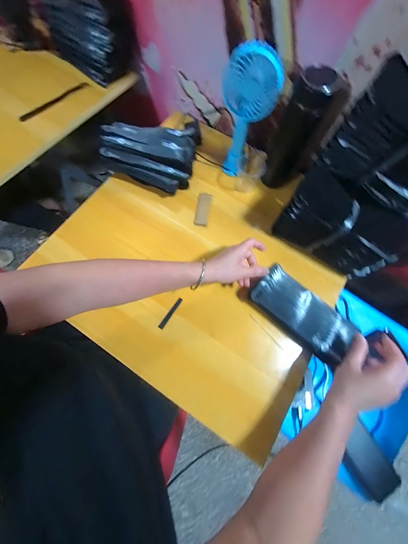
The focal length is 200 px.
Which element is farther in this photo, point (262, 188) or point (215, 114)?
point (215, 114)

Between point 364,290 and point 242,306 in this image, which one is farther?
point 364,290

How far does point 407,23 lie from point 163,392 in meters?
0.700

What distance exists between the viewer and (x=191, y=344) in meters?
0.388

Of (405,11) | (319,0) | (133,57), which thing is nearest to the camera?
(405,11)

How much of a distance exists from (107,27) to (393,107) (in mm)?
653

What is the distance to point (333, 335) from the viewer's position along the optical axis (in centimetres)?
36.1

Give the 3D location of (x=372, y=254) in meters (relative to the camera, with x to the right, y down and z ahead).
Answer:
(0.318, -0.032, 0.375)

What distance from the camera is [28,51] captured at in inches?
23.63

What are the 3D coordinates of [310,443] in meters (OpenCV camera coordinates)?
(0.153, 0.246, 0.286)

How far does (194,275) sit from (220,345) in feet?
0.505

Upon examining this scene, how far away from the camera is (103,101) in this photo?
1.807 feet

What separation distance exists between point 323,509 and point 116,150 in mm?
690

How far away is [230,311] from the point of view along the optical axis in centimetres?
40.3

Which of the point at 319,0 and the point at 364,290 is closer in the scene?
the point at 319,0

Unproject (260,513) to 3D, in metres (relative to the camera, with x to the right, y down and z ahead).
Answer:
(0.072, 0.308, 0.254)

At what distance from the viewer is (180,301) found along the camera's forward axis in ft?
1.348

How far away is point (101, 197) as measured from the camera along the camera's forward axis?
1.577ft

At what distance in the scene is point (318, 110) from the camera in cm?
35.6

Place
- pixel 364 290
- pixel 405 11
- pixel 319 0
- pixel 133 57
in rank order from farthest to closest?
pixel 364 290, pixel 133 57, pixel 319 0, pixel 405 11

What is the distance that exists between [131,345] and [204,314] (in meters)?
0.151

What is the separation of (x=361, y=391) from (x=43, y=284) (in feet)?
1.520

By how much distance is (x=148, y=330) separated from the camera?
1.287 feet
